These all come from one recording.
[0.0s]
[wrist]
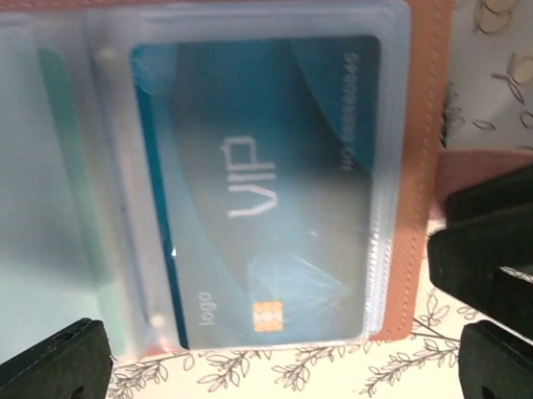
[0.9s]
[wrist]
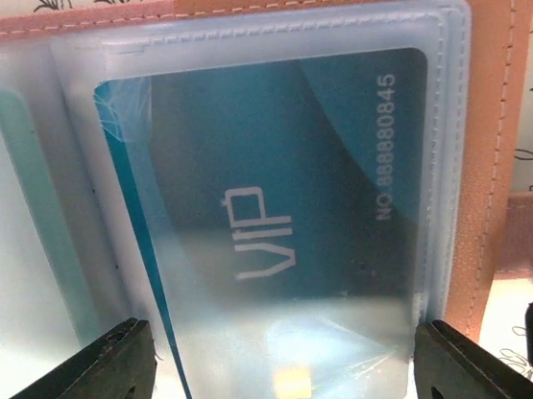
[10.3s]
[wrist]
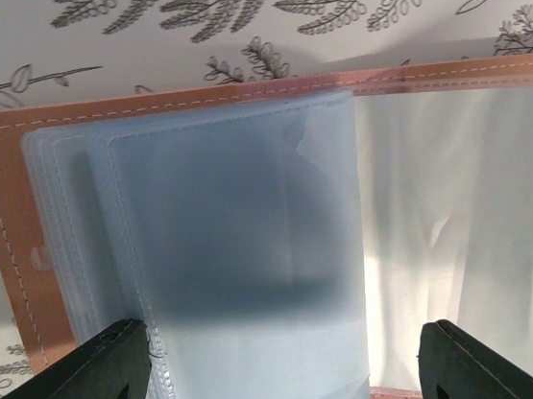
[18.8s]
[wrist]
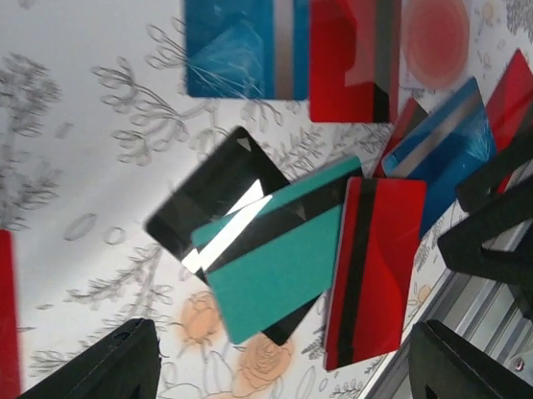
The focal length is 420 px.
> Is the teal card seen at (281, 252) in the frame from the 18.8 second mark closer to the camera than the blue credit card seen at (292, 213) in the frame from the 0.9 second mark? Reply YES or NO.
NO
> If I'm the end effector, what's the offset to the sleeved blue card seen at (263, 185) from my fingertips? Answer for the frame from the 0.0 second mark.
left: 6 millimetres / up: 30 millimetres / forward: 22 millimetres
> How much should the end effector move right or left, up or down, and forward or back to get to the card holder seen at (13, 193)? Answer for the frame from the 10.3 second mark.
left: 60 millimetres / up: 33 millimetres / forward: 9 millimetres
